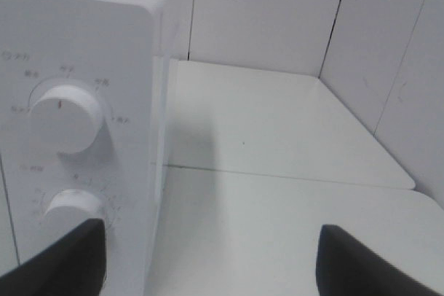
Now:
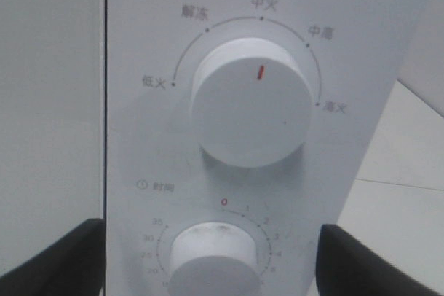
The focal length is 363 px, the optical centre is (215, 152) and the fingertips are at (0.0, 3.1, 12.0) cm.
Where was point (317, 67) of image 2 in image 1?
[105, 99]
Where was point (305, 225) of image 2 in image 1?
[130, 190]
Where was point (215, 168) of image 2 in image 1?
[64, 157]
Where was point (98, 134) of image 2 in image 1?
out of view
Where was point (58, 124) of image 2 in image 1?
out of view
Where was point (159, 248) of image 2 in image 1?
[42, 208]
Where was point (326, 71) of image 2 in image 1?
[111, 101]
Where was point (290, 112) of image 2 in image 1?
[82, 124]
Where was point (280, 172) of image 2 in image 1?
[104, 158]
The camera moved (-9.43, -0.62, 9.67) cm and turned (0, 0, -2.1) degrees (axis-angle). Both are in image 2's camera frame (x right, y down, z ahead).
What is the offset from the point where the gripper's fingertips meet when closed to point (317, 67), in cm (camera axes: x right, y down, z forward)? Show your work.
In image 1: (105, 99)
Lens distortion: small
With the camera's turn undone = (105, 99) rotated by (0, 0, 2.1) degrees = (107, 95)
Disparity in x = 107 - 317 = -210 px
Pixels from centre = 107 - 215 = -108 px
Depth = (focal length · move right - pixels from centre · move ahead) / disparity = (363 · (-9.43) - (-108) · 9.67) / (-210) = (-3423.09 - (-1044.36)) / (-210) = -2378.73 / (-210) = 11.3 cm
Right of the camera = (x - centre x) · depth / focal length = (317 - 215) · 11.3 / 363 = 3.2 cm
Down from the camera = (y - centre y) · depth / focal length = (67 - 152) · 11.3 / 363 = -2.6 cm
Offset = (right, down, depth) - fingertips = (3.2, -2.6, 11.3) - (0.0, 3.1, 12.0) = (3.2, -5.7, -0.7) cm
Is that point where the fingertips would close? no
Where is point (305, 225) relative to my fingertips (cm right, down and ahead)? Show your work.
In image 1: (130, 190)
Lens distortion: small
With the camera's turn undone = (130, 190) rotated by (0, 0, 2.1) degrees = (129, 187)
Disparity in x = 129 - 305 = -176 px
Pixels from centre = 129 - 215 = -86 px
Depth = (focal length · move right - pixels from centre · move ahead) / disparity = (363 · (-9.43) - (-86) · 9.67) / (-176) = (-3423.09 - (-831.62)) / (-176) = -2591.47 / (-176) = 14.7 cm
Right of the camera = (x - centre x) · depth / focal length = (305 - 215) · 14.7 / 363 = 3.6 cm
Down from the camera = (y - centre y) · depth / focal length = (225 - 152) · 14.7 / 363 = 3.0 cm
Offset = (right, down, depth) - fingertips = (3.6, 3.0, 14.7) - (0.0, 3.1, 12.0) = (3.6, -0.1, 2.7) cm
Is that point where the fingertips would close? no
